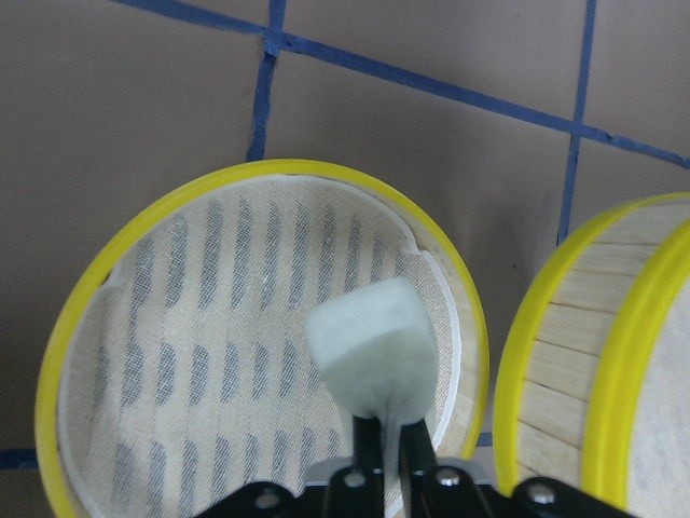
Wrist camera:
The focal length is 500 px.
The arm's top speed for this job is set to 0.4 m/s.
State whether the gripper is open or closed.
The gripper is closed on a white object.
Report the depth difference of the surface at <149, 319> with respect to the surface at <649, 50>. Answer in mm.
-166 mm
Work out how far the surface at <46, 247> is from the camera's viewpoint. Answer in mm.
265 mm
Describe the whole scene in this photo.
A black gripper at the bottom holds a soft-looking white object over a round, yellow-rimmed basket lined with patterned pale cloth. Another yellow-rimmed round container with pale slatted sides stands at the right. Both rest on a grey-brown surface crossed by blue lines.
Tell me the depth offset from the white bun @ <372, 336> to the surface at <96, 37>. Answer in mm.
106 mm
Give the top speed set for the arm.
0.4 m/s
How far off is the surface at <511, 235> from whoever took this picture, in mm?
385 mm
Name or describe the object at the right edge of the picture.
A round, yellow-rimmed container with pale slatted sides
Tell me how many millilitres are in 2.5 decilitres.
There are 250 millilitres in 2.5 decilitres.
